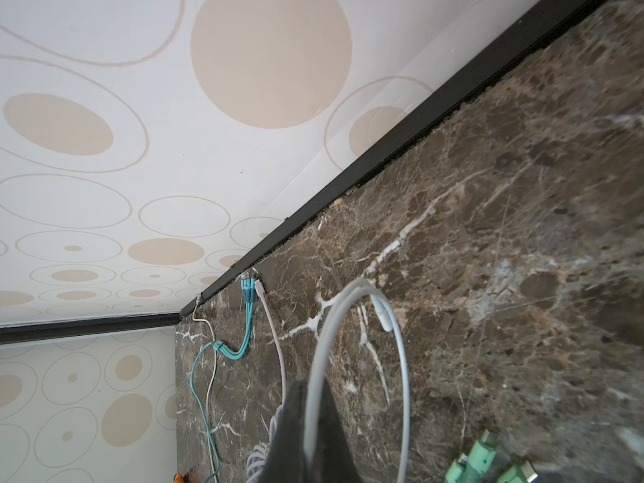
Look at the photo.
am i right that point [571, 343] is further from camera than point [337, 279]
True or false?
false
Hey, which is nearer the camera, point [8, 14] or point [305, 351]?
point [8, 14]
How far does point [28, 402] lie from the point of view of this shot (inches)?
~22 inches
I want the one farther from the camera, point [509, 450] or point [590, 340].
point [509, 450]
